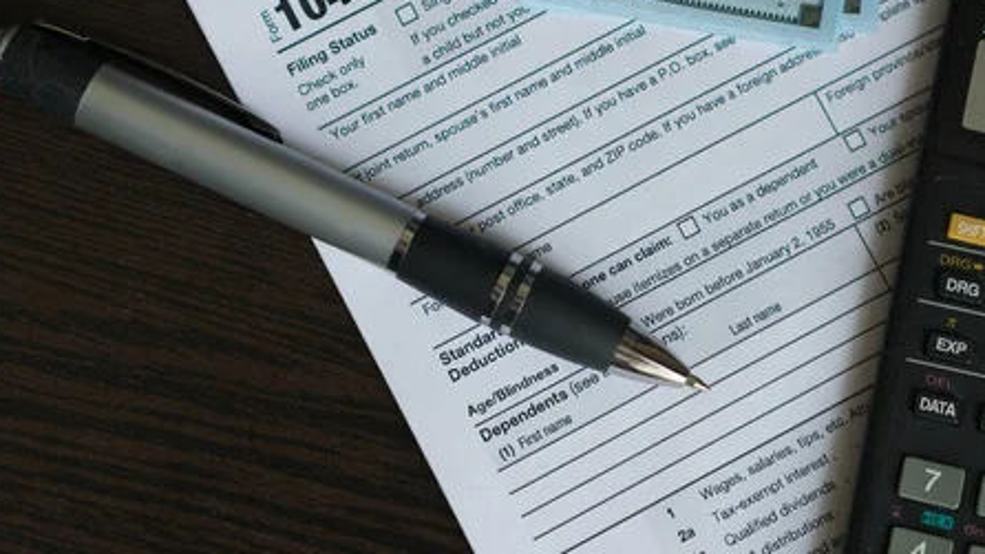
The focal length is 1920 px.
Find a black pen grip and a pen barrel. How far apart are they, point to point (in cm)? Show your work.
Black pen grip: pixel (511, 294), depth ≈ 34.1 cm
Pen barrel: pixel (197, 142), depth ≈ 34.0 cm
Difference across the image ≈ 6.2 cm
Depth difference = 34.1 − 34.0 = 0.1 cm
Total distance = √(difference across the image² + depth difference²) = √(6.2² + 0.1²) = 6.2 cm
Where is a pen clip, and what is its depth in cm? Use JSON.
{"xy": [175, 82], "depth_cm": 35.2}
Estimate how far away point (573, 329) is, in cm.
34.0
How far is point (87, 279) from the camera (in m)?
0.351
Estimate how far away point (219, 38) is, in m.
0.355
